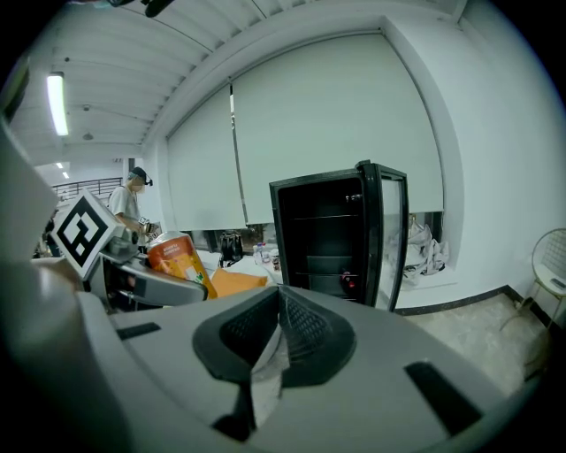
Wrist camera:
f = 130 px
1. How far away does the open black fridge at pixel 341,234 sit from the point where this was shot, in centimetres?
73.6 cm
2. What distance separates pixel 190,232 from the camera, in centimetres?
202.5 cm
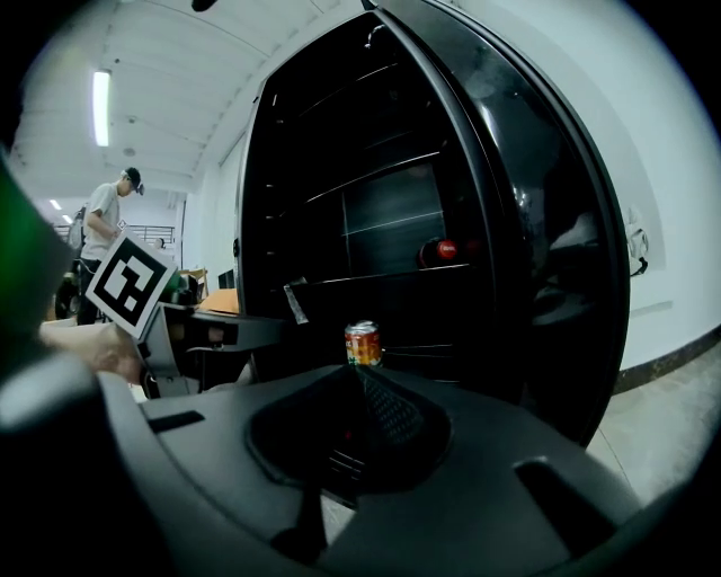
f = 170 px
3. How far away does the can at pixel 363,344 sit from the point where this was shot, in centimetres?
27.7 cm
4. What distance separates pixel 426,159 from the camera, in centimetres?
17.6 cm
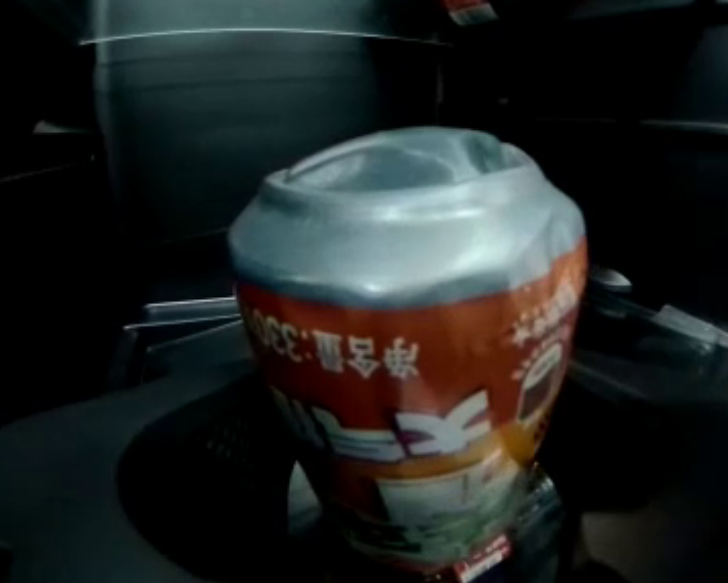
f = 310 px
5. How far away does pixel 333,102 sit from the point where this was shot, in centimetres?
21.0 cm
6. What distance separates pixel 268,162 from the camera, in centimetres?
21.1 cm
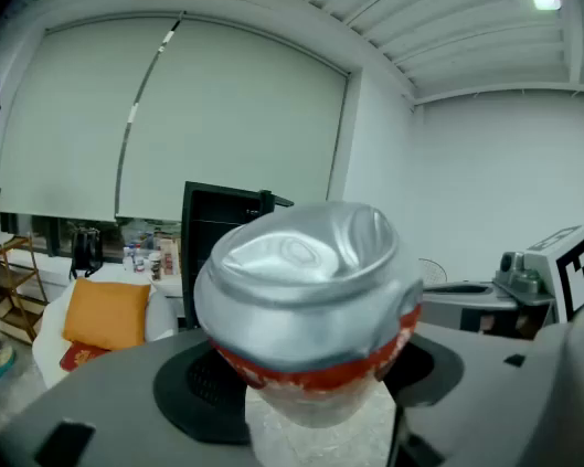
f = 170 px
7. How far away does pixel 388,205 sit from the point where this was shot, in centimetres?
163.9 cm
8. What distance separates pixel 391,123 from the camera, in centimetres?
147.4 cm
